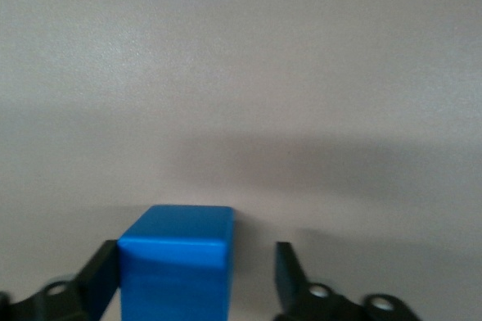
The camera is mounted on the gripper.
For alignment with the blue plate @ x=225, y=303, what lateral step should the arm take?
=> can't see any blue plate
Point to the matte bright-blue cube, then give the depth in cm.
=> x=176, y=269, 13.7 cm
